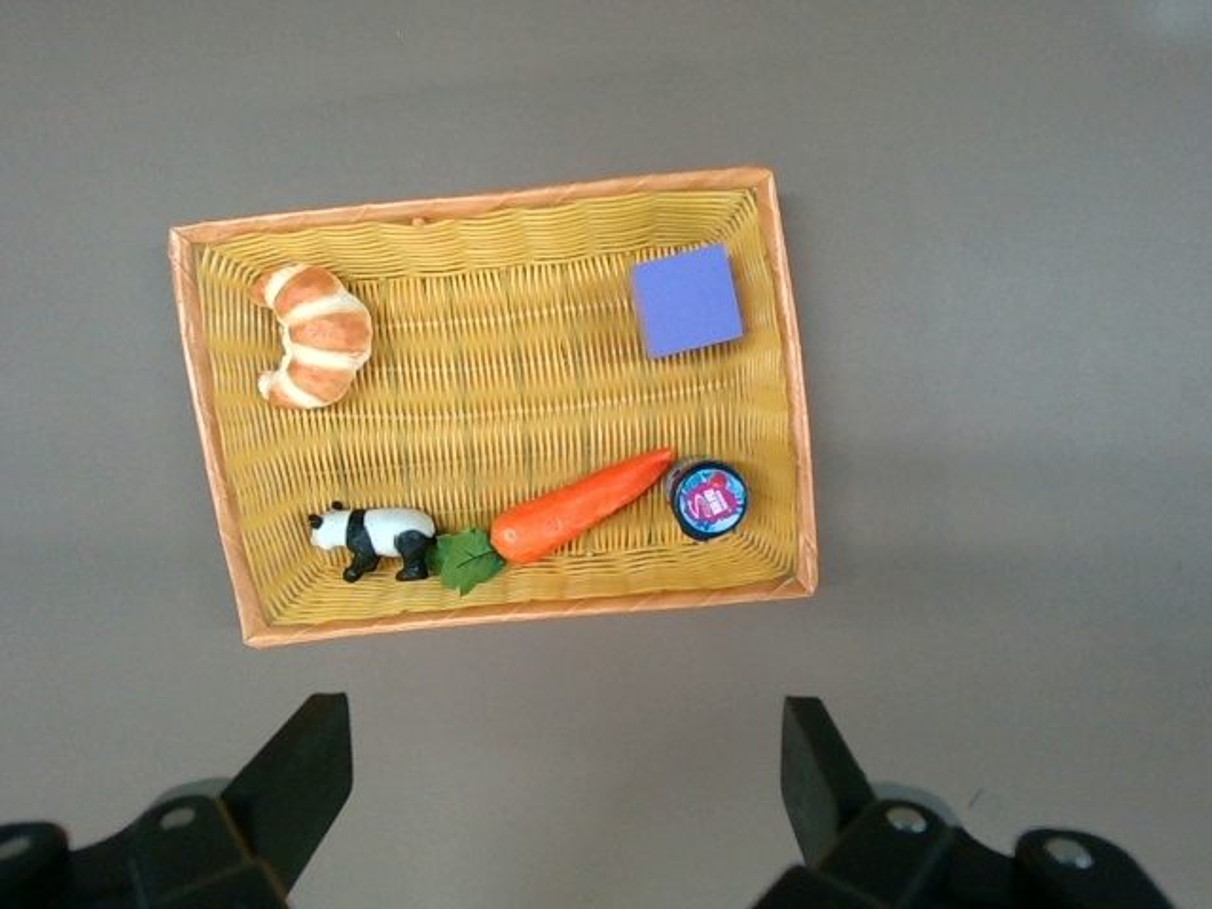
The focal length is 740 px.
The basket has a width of 278 mm.
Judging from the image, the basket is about 398 mm long.
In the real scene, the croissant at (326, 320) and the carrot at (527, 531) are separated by 195 mm, point to point.
